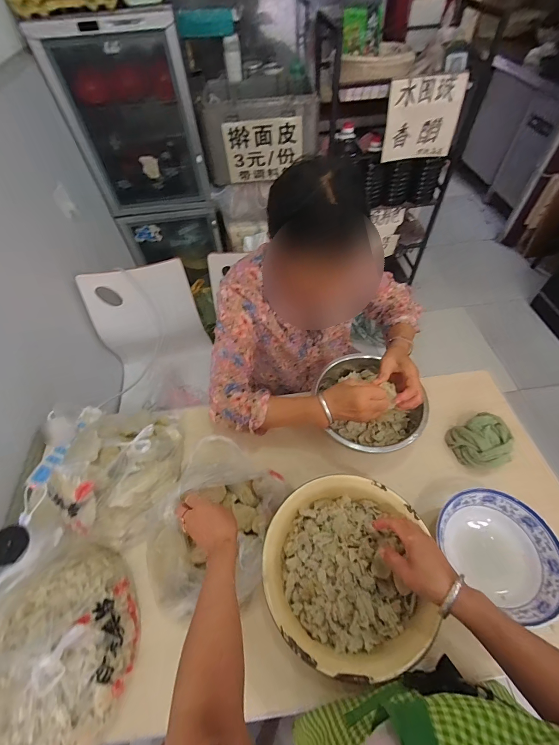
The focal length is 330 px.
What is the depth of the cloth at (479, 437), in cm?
69.9
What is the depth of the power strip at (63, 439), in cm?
73.3
